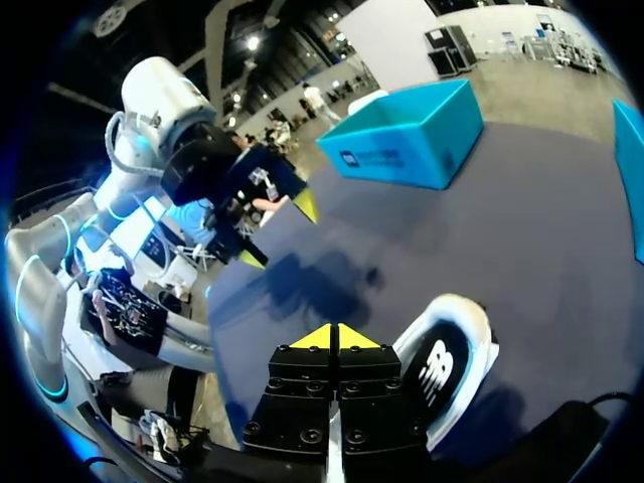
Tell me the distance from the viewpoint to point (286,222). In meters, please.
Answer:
0.665
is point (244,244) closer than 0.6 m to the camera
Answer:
yes
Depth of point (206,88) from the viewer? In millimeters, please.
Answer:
4554
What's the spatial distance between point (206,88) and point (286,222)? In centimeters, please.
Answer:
775.1
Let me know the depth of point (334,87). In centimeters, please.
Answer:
588.4
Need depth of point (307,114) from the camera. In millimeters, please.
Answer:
6371
